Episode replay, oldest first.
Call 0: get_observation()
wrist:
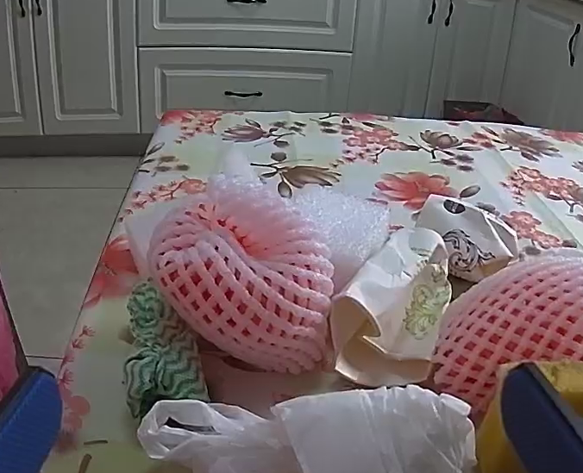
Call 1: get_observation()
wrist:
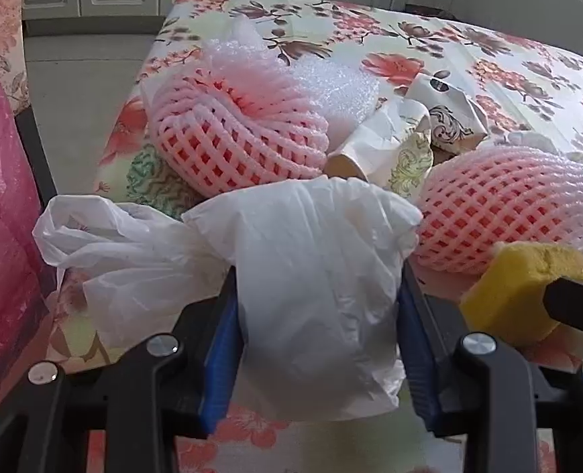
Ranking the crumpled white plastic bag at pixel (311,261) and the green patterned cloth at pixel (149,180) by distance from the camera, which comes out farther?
The green patterned cloth

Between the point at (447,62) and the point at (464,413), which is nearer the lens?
The point at (464,413)

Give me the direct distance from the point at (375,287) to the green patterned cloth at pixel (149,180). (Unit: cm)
17.0 centimetres

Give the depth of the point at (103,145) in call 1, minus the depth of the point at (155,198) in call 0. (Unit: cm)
71.7 centimetres

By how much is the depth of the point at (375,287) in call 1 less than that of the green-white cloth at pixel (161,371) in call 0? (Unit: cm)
13.1 centimetres

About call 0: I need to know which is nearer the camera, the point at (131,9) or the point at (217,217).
The point at (217,217)

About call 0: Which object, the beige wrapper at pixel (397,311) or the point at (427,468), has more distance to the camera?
The beige wrapper at pixel (397,311)

